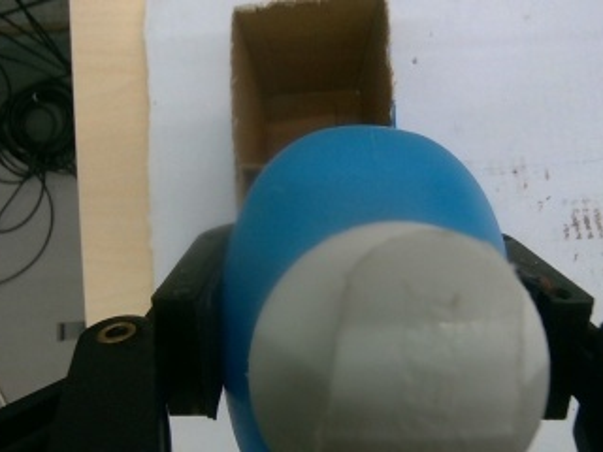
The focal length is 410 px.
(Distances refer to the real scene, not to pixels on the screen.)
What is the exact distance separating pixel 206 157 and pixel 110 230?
134mm

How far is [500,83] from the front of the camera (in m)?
0.405

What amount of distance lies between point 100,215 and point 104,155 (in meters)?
0.065

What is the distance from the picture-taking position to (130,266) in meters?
0.443

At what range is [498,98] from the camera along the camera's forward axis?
405 millimetres

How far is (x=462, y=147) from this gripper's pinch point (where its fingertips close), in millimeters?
340

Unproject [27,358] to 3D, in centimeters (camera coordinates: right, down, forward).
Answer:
(-74.9, 36.3, 112.7)

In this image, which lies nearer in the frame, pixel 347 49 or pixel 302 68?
pixel 347 49

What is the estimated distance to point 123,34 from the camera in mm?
444

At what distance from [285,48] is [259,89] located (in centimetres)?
6.7

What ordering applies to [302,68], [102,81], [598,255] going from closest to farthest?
[302,68] < [598,255] < [102,81]

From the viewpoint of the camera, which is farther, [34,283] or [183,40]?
[34,283]

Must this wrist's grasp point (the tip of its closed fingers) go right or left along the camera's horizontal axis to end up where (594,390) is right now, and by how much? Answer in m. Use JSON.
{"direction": "right", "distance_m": 0.038}

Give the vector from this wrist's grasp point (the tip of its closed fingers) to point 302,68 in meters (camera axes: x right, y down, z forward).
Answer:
(-0.011, -0.144, 0.241)

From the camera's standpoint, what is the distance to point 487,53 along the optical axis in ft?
1.333

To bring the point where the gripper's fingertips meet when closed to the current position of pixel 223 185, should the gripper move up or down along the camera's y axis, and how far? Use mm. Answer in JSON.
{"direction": "up", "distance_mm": 49}

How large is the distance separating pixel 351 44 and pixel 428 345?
305 millimetres

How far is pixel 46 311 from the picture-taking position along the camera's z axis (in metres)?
1.123

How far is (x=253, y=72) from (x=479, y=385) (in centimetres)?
32.6

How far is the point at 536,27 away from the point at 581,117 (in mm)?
102

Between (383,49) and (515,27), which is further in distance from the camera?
(515,27)

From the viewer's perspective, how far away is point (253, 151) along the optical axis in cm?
31.5

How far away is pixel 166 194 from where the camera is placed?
0.430 meters

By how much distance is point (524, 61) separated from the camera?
404 millimetres

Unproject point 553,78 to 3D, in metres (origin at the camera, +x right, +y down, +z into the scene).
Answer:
(0.253, -0.149, 0.402)

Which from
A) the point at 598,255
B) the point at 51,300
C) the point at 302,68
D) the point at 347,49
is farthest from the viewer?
the point at 51,300

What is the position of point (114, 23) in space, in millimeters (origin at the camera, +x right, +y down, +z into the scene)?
(-203, -220, 446)
